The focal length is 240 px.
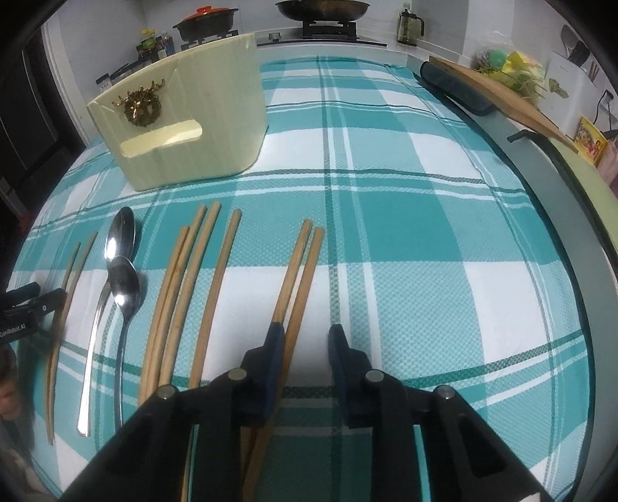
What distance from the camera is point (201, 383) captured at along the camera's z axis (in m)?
0.117

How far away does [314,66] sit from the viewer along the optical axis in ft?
1.345

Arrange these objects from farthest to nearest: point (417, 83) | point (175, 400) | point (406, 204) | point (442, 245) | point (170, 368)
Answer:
1. point (417, 83)
2. point (406, 204)
3. point (442, 245)
4. point (170, 368)
5. point (175, 400)

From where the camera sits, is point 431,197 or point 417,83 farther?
point 417,83

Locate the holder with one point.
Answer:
(185, 128)

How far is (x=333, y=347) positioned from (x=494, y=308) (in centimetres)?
12.2

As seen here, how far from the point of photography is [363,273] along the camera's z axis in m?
0.147

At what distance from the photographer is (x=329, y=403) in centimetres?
11.1

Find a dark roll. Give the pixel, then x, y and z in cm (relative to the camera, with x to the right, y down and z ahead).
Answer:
(456, 89), at (26.2, -30.8, 25.9)

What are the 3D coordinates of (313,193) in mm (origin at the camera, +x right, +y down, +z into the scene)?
(7, -59, 185)

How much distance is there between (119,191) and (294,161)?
0.222 m

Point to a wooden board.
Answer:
(502, 93)

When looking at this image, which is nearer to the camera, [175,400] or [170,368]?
[175,400]

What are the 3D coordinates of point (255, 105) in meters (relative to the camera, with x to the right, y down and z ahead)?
(-0.048, -0.155, 0.187)

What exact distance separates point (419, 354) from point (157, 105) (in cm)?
25.3

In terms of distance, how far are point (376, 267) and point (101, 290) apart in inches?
8.83

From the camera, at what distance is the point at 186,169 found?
19.0cm

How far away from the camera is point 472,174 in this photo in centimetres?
19.5

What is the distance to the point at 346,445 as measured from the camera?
98mm

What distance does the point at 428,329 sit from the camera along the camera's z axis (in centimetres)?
12.5
